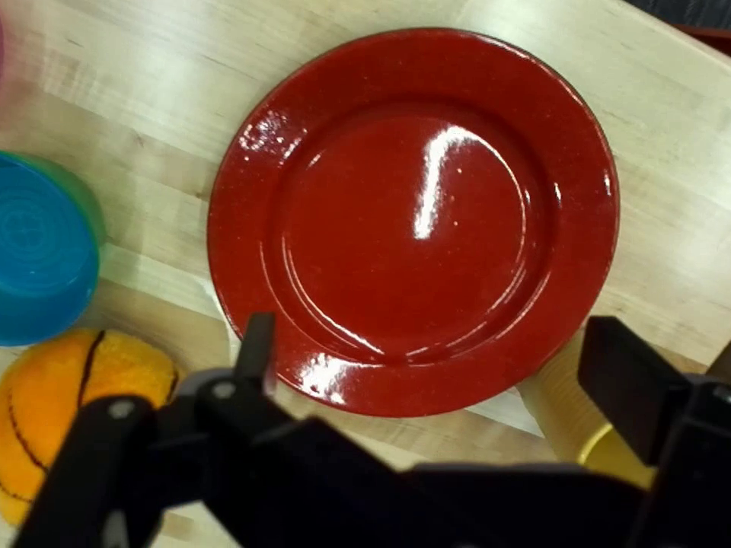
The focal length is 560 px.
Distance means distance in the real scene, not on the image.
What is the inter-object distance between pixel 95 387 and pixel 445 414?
0.255 metres

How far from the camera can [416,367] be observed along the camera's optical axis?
0.402 m

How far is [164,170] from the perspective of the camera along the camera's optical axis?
35.1cm

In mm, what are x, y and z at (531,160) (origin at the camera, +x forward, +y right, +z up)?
(363, 105, 72)

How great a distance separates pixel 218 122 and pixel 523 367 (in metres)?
0.264

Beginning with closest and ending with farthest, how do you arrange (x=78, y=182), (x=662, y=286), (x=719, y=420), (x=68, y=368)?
1. (x=719, y=420)
2. (x=68, y=368)
3. (x=78, y=182)
4. (x=662, y=286)

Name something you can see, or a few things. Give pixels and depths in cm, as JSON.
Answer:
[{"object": "red plate", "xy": [413, 227], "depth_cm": 37.5}, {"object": "mug", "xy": [565, 399], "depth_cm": 36.9}]

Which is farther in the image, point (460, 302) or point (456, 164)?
point (460, 302)

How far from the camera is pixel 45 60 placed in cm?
32.1

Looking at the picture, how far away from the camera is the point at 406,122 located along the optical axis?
0.350 metres

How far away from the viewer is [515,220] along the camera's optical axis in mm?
381

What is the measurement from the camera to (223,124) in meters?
0.344

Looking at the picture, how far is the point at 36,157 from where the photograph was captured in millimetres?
332

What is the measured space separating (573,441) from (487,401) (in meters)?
0.099

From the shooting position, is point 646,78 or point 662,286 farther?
point 662,286

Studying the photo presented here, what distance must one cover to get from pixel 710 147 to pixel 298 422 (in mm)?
380

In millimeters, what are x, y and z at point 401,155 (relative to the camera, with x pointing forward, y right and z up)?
(358, 23, 75)

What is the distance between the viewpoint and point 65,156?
13.50 inches
